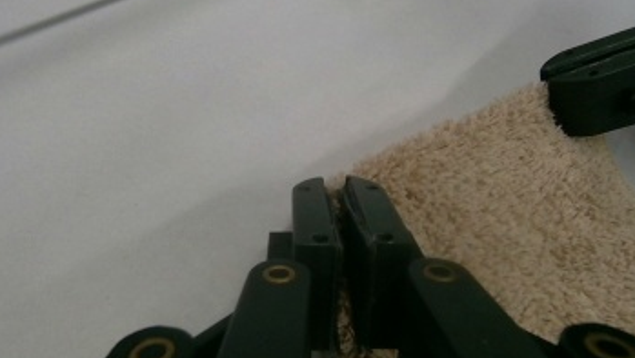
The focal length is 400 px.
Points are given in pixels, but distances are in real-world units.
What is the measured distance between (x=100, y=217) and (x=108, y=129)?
0.090ft

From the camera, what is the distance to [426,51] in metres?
0.171

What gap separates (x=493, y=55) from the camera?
184 millimetres

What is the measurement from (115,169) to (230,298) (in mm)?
49

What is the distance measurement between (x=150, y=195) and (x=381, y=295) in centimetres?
7.0

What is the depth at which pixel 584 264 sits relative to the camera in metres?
0.112

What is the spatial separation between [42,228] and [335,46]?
11.7 centimetres

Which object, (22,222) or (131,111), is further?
(131,111)

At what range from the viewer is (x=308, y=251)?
0.245 ft

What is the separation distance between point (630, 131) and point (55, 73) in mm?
234

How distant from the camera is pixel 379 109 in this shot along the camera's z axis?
0.487 feet

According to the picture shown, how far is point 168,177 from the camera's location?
0.368 ft

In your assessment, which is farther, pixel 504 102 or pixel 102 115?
pixel 504 102

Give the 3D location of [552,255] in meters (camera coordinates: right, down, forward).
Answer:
(0.063, 0.021, 0.110)

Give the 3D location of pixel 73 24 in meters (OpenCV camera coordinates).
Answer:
(-0.080, -0.051, 0.125)

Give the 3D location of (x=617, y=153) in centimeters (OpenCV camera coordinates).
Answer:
(13.0, -1.1, 17.9)

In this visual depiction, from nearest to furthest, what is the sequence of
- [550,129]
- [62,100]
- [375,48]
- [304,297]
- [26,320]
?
1. [304,297]
2. [26,320]
3. [62,100]
4. [550,129]
5. [375,48]

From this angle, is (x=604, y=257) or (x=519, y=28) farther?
(x=519, y=28)

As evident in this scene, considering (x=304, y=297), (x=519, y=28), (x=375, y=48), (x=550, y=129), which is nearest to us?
(x=304, y=297)

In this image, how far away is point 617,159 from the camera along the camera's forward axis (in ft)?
0.582

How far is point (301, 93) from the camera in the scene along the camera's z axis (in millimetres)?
141

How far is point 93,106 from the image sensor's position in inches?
4.51

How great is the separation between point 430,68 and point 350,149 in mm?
59
